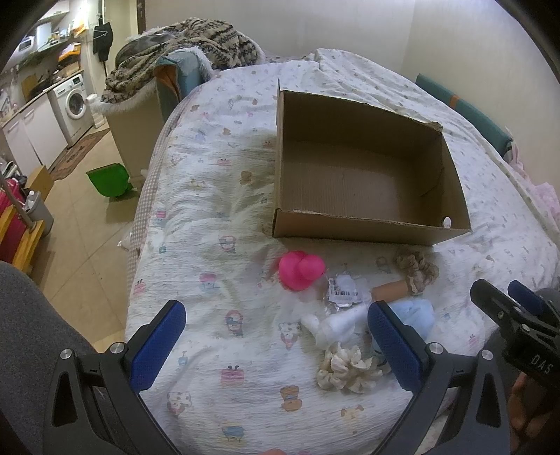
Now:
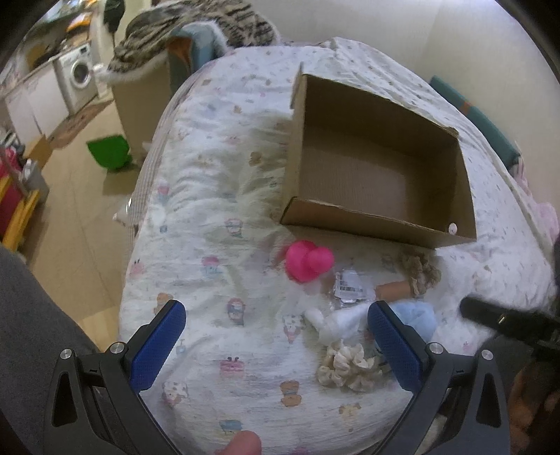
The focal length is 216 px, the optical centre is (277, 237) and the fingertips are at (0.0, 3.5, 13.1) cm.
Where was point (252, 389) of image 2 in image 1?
[252, 396]
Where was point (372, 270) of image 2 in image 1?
[367, 273]
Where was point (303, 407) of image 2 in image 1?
[304, 411]
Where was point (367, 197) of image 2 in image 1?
[357, 203]
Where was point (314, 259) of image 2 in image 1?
[305, 267]
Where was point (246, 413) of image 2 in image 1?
[248, 419]
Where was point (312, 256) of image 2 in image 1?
[303, 264]
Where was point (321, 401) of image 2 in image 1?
[322, 404]
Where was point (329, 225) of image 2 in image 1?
[318, 234]
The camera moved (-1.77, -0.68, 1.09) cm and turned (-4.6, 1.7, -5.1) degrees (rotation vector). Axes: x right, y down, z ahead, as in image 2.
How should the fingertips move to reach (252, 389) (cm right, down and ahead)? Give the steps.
Match in image 1: (252, 396)
Lens distortion: too large to triangulate
Estimated depth ≈ 16.2 cm
Right of the camera ≈ -2.3 cm
Down from the camera ≈ 14.0 cm
From the fingertips = (right, down, depth) - fingertips = (-2.3, 14.0, 16.2) - (0.0, 3.5, 13.1) = (-2.3, 10.5, 3.1) cm
Between the fingers? no
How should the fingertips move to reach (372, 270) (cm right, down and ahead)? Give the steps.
Match in image 1: (367, 273)
Lens distortion: too large to triangulate
Estimated depth ≈ 25.9 cm
Right of the camera ≈ 12.4 cm
Down from the camera ≈ 4.2 cm
From the fingertips = (right, down, depth) - fingertips = (12.4, 4.2, 25.9) - (0.0, 3.5, 13.1) = (12.4, 0.7, 12.8) cm
Between the fingers? no
